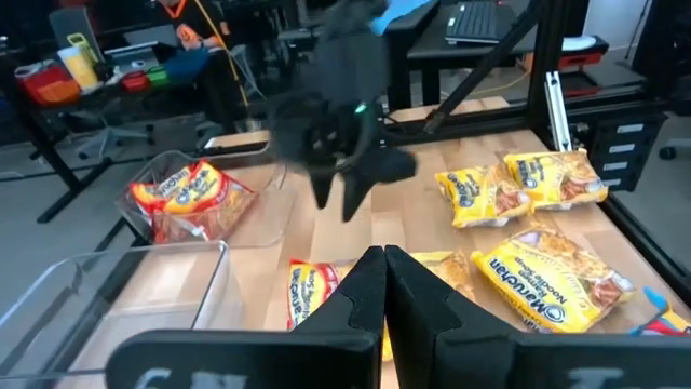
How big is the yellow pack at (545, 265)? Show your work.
Actual size ≈ 12.4 cm
Edges: (518, 234), (595, 322)
Size in the image = sqrt((595 - 518)^2 + (322 - 234)^2) = 117 px
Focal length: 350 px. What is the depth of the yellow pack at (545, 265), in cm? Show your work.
Depth = focal length * actual size / size in the image = 350 * 12.4 / 117 = 37.1 cm
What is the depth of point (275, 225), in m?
0.586
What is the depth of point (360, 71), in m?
0.303
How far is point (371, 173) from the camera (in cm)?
35.4
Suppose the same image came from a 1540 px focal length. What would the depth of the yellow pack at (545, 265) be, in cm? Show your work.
Depth = focal length * actual size / size in the image = 1540 * 12.4 / 117 = 163.2 cm
